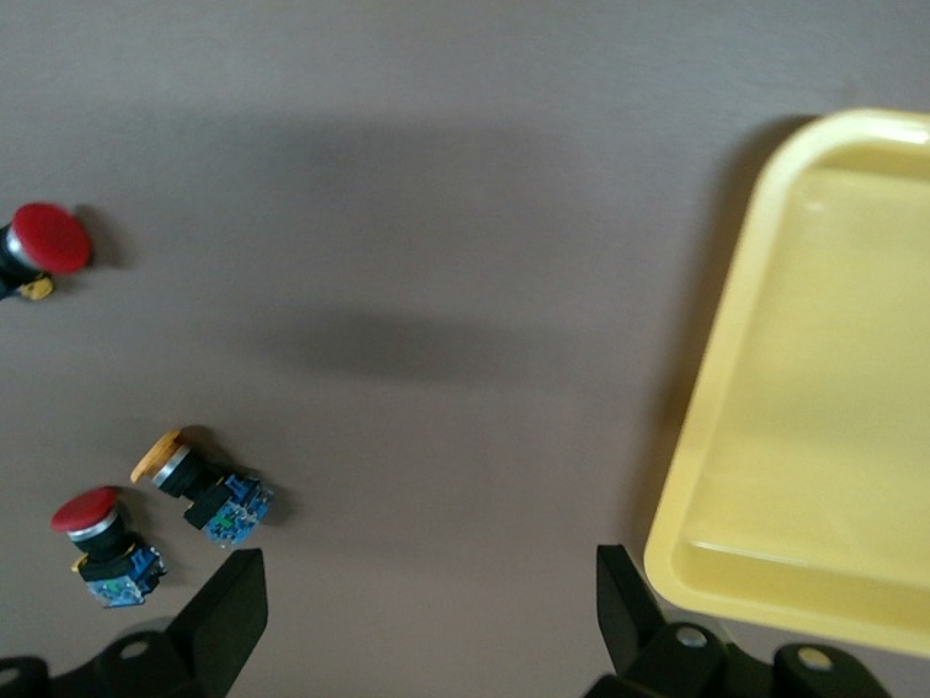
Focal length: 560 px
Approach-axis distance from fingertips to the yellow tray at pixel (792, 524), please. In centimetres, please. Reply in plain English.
For the fingertips to be even with the yellow tray at pixel (792, 524), the arm must advance 15 cm.

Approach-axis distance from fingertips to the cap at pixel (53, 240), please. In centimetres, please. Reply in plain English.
For the fingertips to be even with the cap at pixel (53, 240), the arm must advance 14 cm.

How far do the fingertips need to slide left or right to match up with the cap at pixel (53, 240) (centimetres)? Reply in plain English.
Lining my fingers up with the cap at pixel (53, 240) takes a sideways move of 21 cm left.

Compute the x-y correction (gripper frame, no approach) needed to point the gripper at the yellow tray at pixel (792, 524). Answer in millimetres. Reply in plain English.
To line the gripper up with the yellow tray at pixel (792, 524) in its own frame, it should move 200 mm right and 58 mm down.

